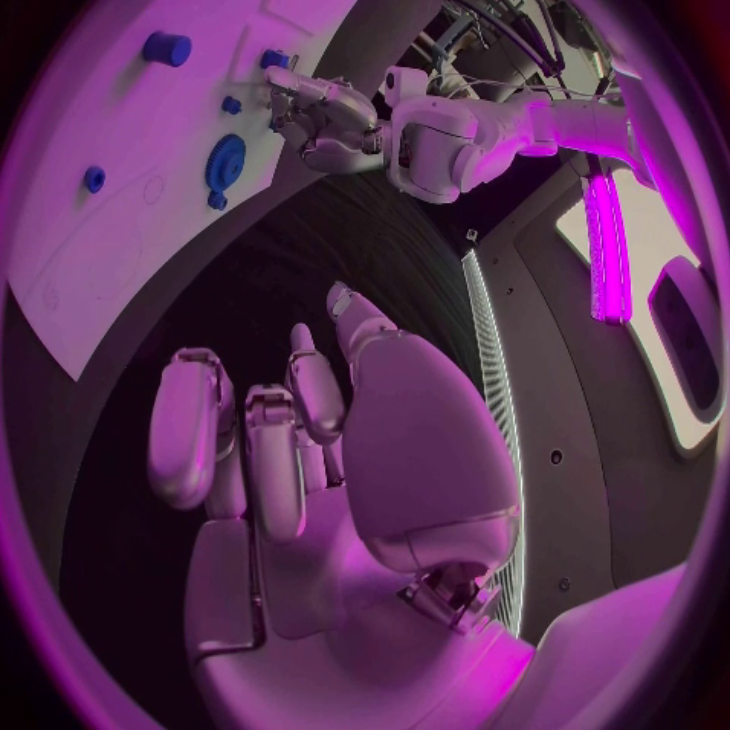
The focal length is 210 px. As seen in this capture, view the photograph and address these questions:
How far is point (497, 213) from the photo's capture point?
7.578 feet

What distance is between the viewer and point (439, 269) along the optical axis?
190.5cm

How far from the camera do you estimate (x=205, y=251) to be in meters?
0.251

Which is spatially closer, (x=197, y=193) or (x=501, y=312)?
(x=197, y=193)

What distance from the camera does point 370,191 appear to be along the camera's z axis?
161.8cm

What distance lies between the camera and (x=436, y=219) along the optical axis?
2.472 m

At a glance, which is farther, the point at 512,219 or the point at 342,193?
the point at 512,219

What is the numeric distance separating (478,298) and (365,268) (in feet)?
5.631

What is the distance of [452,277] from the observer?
6.988 feet

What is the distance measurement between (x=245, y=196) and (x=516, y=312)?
2160 mm

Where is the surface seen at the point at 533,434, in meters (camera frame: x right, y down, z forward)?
(1.146, 0.376, 1.096)

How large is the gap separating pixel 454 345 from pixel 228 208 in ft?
5.061

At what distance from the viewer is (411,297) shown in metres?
1.323

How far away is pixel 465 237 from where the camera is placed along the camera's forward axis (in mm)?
2540

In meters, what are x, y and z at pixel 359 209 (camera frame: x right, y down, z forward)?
(-0.034, -0.907, 1.343)

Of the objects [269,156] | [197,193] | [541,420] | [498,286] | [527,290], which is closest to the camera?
[197,193]

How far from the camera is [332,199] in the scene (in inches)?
46.66

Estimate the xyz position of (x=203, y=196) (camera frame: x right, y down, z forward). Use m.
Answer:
(-0.195, -0.166, 0.171)

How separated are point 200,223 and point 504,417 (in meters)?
1.785

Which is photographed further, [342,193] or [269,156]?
[342,193]

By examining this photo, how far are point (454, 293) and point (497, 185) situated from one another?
67.21 inches

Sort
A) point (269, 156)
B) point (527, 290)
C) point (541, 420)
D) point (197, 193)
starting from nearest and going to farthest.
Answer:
point (197, 193)
point (269, 156)
point (541, 420)
point (527, 290)

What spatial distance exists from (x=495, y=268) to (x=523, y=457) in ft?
6.136
